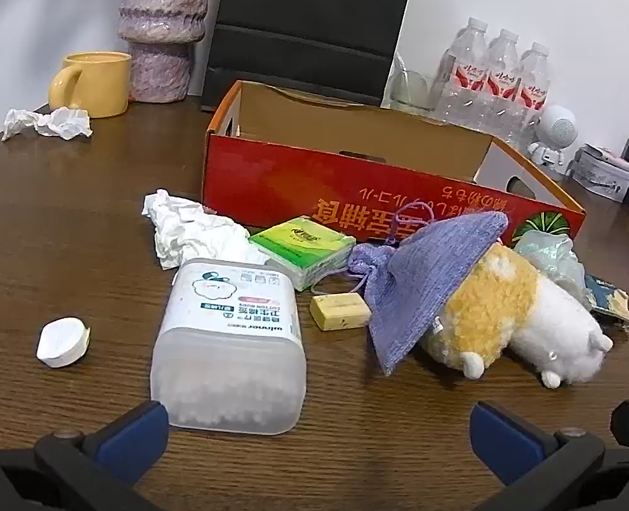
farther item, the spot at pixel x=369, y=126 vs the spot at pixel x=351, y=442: spot at pixel x=369, y=126
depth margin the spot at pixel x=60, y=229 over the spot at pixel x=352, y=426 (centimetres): 10
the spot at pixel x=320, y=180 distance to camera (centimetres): 35
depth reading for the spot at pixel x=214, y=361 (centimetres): 19
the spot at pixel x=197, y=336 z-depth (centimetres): 19
